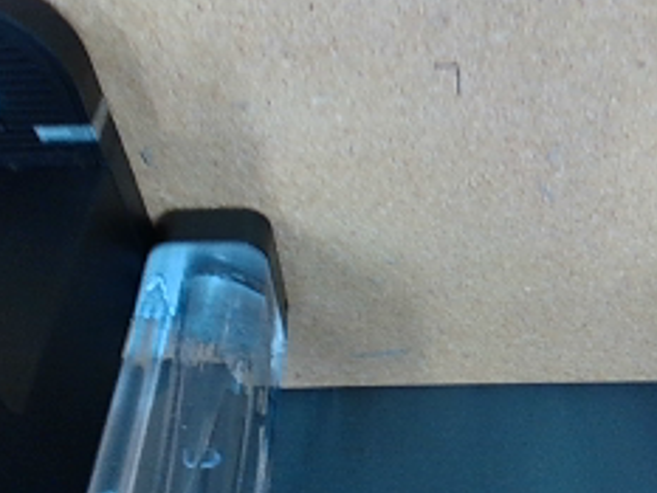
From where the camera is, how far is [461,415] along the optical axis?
0.677 meters

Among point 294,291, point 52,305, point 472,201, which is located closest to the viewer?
point 52,305

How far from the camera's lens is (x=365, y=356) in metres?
0.669

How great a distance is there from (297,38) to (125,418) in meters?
0.226

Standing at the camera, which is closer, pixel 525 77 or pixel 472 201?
pixel 525 77

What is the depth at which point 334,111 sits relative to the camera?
491mm

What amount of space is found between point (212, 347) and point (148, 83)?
0.518 feet

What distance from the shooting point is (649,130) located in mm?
488

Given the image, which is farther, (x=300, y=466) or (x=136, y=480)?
(x=300, y=466)

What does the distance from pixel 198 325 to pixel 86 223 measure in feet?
0.314

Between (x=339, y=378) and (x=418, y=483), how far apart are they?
103 millimetres

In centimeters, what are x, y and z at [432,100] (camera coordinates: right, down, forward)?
(5.8, -8.2, 48.1)

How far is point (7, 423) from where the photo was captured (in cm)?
37.1

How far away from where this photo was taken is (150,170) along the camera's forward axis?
53.5cm

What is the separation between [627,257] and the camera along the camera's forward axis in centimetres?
56.7

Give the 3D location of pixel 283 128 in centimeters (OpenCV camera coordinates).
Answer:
(-2.6, -6.9, 50.3)

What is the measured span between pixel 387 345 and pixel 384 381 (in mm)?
50

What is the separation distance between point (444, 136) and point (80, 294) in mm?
221

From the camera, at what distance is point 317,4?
0.441 meters

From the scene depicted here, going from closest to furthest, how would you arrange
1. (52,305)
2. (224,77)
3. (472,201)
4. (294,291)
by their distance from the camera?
(52,305) < (224,77) < (472,201) < (294,291)

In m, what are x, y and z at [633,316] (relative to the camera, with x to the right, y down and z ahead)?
(0.217, 0.050, 0.613)

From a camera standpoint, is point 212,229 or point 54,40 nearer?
point 54,40

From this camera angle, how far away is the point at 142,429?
47.3 centimetres
